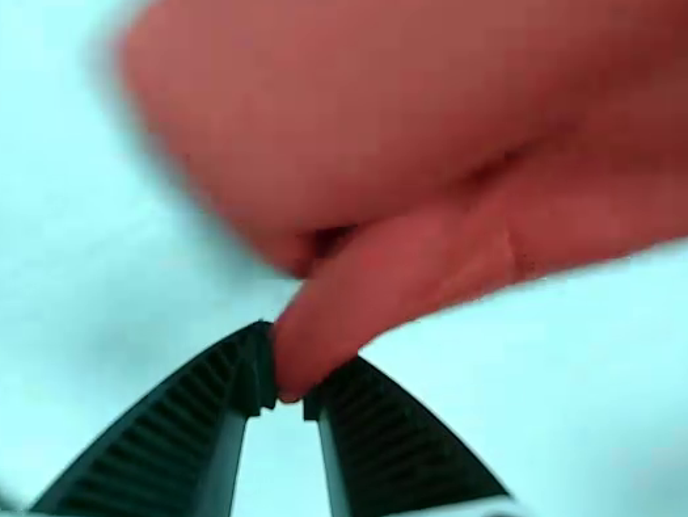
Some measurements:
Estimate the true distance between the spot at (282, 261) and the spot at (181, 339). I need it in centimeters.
3.1 centimeters

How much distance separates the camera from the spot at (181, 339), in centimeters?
13.6 centimeters

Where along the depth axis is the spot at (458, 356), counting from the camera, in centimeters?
14.4 centimeters

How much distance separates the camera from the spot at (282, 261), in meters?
0.129 meters

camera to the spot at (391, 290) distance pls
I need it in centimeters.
12.3 centimeters

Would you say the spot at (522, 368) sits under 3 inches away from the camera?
no

